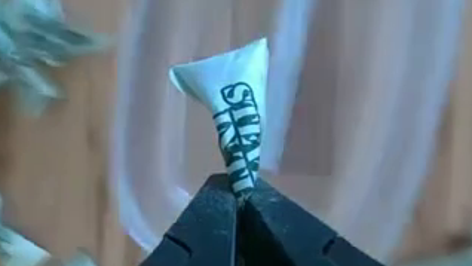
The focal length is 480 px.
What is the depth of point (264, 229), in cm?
8.0
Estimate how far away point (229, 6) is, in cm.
19.9
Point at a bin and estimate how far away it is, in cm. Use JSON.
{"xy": [144, 95], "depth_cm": 20.8}
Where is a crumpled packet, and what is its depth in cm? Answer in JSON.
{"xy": [238, 167], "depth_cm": 10.3}
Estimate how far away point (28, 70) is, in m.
0.204
